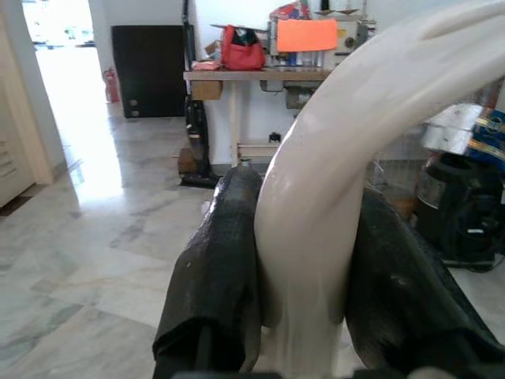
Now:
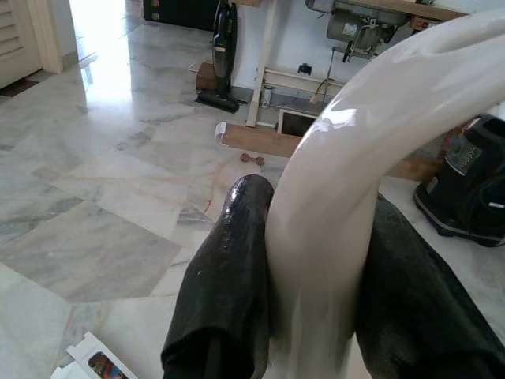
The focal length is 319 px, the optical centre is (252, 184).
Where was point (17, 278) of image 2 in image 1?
out of view
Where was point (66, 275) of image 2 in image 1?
out of view
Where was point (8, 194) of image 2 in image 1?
[8, 316]
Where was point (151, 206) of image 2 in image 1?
[149, 298]
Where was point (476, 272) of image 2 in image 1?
[476, 301]
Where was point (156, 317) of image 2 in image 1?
out of view
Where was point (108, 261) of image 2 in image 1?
[112, 366]
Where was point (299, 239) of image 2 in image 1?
moved
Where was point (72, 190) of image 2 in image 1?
[71, 298]
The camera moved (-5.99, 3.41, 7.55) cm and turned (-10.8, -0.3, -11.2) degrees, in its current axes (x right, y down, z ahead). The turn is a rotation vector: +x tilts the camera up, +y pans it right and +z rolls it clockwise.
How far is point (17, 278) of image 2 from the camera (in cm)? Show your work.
Same point in image 1: out of view, so can't triangulate
Depth ≈ 81.1 cm
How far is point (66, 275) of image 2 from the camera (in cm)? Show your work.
Same point in image 1: out of view, so can't triangulate
Depth ≈ 83.6 cm
